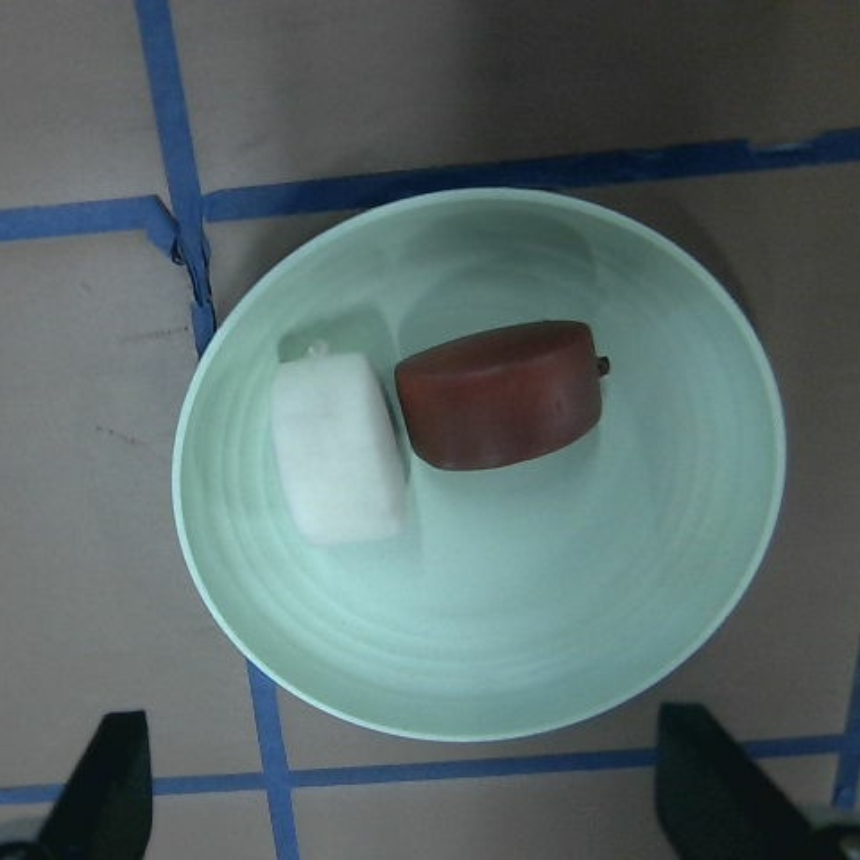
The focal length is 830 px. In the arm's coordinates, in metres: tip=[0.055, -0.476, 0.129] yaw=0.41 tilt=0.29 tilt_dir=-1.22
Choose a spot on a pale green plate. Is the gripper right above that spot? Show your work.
Pale green plate: at (545, 586)
Going straight down, the gripper lands at: (378, 498)
Error right in the picture ≈ 0.063 m
Error up in the picture ≈ -0.055 m
Picture right, in the arm's axes = (cos(yaw), sin(yaw)) = (cos(0.41), sin(0.41)) = (0.917, 0.399)
Picture up, in the arm's axes = (-sin(yaw), cos(yaw)) = (-0.399, 0.917)
Move = error right × picture right + error up × picture up = 0.063 × (0.917, 0.399) + (-0.055) × (-0.399, 0.917) = (0.080, -0.025) m
New position = tip + move = (0.055, -0.476) + (0.080, -0.025) = (0.135, -0.501) m
Length of the move = √(0.080² + (-0.025)²) = 0.084 m
Lined up (within 0.02 m)? 0.084 ≥ 0.02, so no
